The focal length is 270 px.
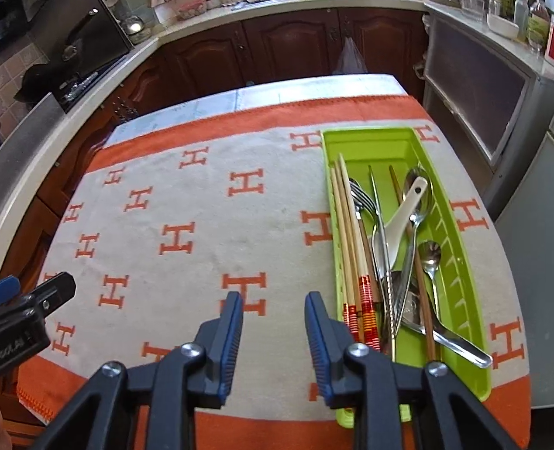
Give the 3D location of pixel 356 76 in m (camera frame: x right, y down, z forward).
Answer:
(0.166, -0.307, 0.475)

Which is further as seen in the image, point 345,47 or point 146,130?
point 345,47

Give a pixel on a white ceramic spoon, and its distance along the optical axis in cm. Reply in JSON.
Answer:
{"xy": [397, 222], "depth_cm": 24.1}

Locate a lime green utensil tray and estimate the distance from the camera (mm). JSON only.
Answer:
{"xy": [372, 147], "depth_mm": 307}

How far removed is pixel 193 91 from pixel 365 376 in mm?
1221

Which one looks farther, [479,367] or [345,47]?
[345,47]

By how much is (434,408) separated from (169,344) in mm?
245

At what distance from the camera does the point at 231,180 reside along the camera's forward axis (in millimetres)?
347

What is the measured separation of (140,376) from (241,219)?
246 mm

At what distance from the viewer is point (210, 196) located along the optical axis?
0.336m

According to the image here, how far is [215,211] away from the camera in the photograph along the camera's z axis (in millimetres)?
320

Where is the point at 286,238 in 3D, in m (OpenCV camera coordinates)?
(0.010, 0.015, 0.279)

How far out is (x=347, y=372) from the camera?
0.241ft

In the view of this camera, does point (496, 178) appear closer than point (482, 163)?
Yes

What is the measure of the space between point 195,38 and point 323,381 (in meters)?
1.142

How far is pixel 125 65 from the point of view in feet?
2.089

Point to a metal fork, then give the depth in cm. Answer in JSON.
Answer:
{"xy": [360, 196], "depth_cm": 26.5}

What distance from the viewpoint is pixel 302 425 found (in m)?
0.172

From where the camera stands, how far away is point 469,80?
0.574 meters

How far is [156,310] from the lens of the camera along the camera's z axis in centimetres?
25.7
